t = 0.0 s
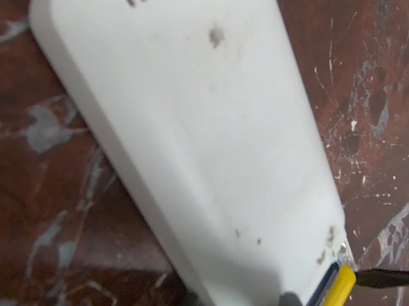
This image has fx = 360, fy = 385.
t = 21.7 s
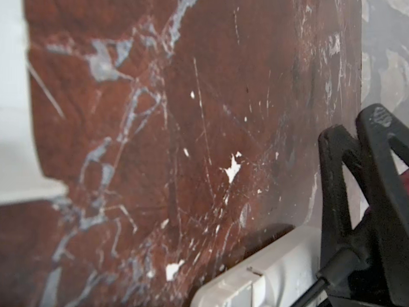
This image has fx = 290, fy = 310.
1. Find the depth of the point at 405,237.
112 mm
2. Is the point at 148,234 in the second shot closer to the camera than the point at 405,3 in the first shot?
yep
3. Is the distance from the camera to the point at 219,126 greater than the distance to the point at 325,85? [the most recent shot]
nope
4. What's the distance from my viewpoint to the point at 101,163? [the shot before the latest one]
85 mm
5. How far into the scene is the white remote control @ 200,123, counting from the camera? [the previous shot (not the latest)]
75 mm
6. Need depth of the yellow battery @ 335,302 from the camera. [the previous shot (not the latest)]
117 mm
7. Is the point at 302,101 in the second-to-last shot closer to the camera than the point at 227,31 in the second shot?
yep
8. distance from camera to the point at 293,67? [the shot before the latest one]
92 mm
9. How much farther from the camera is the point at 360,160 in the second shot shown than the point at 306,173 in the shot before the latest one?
57 mm
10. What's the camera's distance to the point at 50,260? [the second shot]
58 mm
